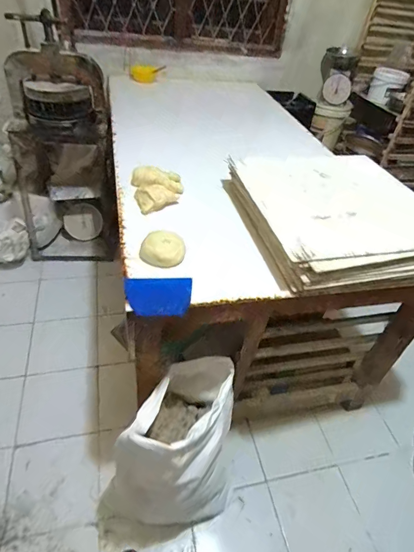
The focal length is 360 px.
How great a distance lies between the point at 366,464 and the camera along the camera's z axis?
139.7cm

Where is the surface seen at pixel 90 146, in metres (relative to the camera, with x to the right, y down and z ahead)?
(-0.672, -0.747, 2.056)

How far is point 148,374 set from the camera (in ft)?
3.37

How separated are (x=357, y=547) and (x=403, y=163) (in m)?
2.33

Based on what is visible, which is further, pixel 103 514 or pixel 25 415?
pixel 25 415

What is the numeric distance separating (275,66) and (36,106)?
1.51 m

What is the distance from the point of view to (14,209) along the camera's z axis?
1956 millimetres

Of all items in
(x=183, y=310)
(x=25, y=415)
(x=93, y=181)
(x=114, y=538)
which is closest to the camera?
(x=183, y=310)

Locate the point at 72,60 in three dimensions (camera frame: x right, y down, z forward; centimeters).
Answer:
(-64.9, -103.9, 171.5)

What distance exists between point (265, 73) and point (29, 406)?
2.35m

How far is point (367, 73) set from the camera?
2286 mm

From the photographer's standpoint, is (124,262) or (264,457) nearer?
(124,262)

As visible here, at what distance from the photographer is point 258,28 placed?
7.394ft

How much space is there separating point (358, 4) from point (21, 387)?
2770mm

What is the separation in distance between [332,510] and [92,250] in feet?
5.78

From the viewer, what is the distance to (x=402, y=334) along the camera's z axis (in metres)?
1.31

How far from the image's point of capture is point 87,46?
197.5 centimetres

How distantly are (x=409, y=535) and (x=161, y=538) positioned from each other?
2.871 feet

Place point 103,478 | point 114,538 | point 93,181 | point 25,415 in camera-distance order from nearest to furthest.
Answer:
point 114,538 → point 103,478 → point 25,415 → point 93,181

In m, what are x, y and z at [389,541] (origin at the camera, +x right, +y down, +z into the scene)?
(0.629, 0.917, 1.228)

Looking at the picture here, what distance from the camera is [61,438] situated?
1.33 m

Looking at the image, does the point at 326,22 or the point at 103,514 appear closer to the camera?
the point at 103,514

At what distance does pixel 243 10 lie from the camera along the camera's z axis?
7.211 ft
